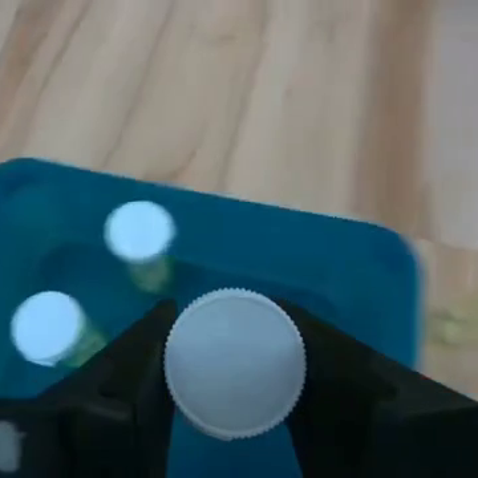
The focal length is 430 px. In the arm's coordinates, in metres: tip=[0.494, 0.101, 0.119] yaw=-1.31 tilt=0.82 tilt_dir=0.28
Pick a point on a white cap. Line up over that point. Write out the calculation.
White cap: pixel (234, 331)
Where the gripper would land: (228, 317)
Offset right in the picture ≈ -0.001 m
Offset up in the picture ≈ -0.011 m
Picture right, in the arm's axes = (cos(yaw), sin(yaw)) = (cos(-1.31), sin(-1.31)) = (0.258, -0.966)
Picture up, in the arm's axes = (-sin(yaw), cos(yaw)) = (0.966, 0.258)
Move = offset right × picture right + offset up × picture up = -0.001 × (0.258, -0.966) + (-0.011) × (0.966, 0.258) = (-0.011, -0.002) m
Target = tip + move = (0.494, 0.101) + (-0.011, -0.002) = (0.483, 0.099) m
Distance to move = √((-0.011)² + (-0.002)²) = 0.011 m
Lined up before the move (within 0.02 m)? 0.011 < 0.02, so yes
